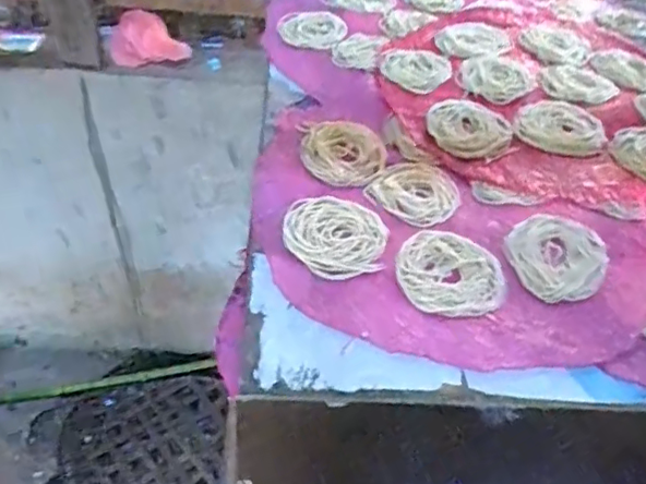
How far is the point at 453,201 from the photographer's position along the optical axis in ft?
1.675

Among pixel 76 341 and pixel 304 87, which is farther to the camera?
pixel 76 341

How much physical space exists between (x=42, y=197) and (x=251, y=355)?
3.132 feet

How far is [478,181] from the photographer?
0.530 metres

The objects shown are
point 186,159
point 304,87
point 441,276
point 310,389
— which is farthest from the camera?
point 186,159

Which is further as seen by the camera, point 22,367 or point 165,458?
point 22,367

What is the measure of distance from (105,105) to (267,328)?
733 mm

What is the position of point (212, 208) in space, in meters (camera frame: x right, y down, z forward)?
(-0.213, -0.064, 1.230)

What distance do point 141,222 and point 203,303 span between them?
31.3 cm

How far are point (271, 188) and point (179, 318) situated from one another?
1081 millimetres

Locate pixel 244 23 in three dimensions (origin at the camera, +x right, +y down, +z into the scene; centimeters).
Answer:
(-12.6, -35.2, 103.1)

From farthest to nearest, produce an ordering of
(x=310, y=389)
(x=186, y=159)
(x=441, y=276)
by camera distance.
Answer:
(x=186, y=159) > (x=441, y=276) > (x=310, y=389)

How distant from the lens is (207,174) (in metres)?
1.163

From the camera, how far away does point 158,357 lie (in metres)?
1.565

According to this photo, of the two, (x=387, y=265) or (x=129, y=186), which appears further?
(x=129, y=186)

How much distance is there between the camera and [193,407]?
1.455 metres

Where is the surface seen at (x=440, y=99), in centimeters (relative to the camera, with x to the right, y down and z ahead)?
(10.9, -13.2, 59.6)

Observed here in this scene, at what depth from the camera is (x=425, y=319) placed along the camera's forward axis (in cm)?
43.5

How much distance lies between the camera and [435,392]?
40.1cm

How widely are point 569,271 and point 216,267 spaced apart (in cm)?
98.0

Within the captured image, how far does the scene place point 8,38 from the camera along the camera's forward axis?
1.030m

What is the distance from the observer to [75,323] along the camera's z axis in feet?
5.021

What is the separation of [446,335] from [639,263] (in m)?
0.165
